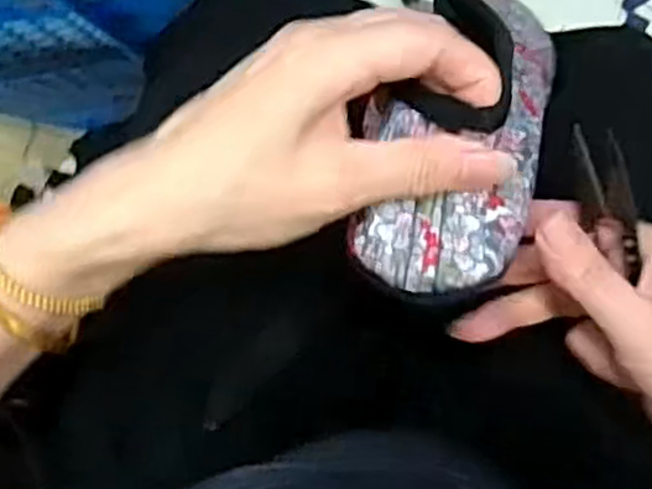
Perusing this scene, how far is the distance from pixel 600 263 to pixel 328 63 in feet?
0.43

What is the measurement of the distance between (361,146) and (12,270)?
0.12 metres

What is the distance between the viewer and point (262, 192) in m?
0.28

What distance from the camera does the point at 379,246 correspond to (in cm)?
29.4

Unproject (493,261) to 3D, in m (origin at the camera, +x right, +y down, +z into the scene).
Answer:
(0.060, 0.006, 0.295)

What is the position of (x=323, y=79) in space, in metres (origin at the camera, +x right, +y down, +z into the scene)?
(0.000, -0.052, 0.266)

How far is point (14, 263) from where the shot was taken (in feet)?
0.97

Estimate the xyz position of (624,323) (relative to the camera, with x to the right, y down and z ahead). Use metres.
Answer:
(0.113, 0.030, 0.312)

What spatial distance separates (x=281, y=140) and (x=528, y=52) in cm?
16.8

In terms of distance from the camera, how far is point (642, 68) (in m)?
0.41

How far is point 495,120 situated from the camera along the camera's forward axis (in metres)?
0.28

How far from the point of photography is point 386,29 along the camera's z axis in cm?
26.4

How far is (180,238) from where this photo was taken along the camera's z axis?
0.28 meters

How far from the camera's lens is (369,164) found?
28.0 cm

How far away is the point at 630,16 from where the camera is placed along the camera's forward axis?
2.850 feet
